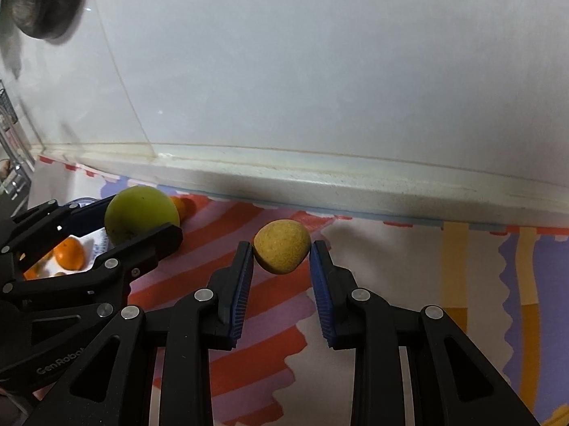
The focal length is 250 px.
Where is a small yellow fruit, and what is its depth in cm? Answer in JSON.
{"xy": [283, 242], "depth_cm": 11.3}
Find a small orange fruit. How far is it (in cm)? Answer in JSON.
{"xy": [73, 259], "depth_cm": 19.5}
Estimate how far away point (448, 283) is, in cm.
15.3
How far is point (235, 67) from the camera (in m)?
0.17
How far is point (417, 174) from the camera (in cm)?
17.8
